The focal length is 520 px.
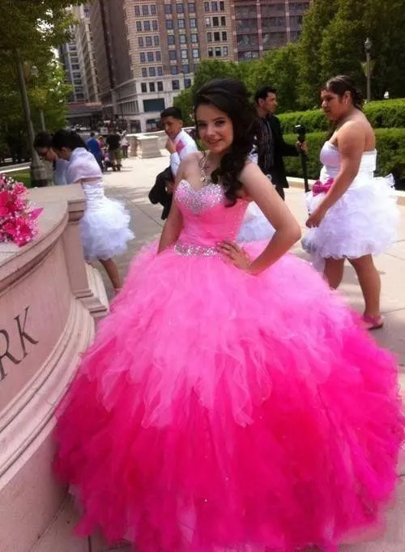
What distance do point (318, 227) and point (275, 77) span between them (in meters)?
43.5

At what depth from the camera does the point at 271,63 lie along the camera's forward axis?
46938 mm

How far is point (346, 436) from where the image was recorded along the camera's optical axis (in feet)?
7.21

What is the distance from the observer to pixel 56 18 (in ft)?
43.2

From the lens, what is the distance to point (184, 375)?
2146mm

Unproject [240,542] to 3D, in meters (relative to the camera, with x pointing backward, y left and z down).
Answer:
(-2.08, -0.15, 1.06)

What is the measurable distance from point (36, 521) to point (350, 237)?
2853 millimetres

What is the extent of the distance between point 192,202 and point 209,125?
1.17ft

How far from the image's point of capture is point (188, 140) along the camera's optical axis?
211 inches

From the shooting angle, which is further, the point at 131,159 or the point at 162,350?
the point at 131,159

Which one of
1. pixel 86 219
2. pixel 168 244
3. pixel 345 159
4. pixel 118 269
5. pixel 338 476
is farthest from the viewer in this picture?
pixel 118 269

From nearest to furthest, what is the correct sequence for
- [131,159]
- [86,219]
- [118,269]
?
[86,219] < [118,269] < [131,159]

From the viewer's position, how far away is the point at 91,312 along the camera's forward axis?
415cm

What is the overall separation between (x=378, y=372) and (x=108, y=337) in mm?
1306

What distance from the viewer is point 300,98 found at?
35344mm

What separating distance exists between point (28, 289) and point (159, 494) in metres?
1.16

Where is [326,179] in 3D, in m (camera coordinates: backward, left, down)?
(-4.22, -1.00, -0.78)

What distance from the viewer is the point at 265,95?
516 centimetres

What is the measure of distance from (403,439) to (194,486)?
1.18 meters

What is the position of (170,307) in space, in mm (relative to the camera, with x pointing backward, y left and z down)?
(-2371, 145, 141)

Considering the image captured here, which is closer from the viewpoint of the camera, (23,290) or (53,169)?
(23,290)

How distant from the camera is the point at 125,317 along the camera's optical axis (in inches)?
97.3
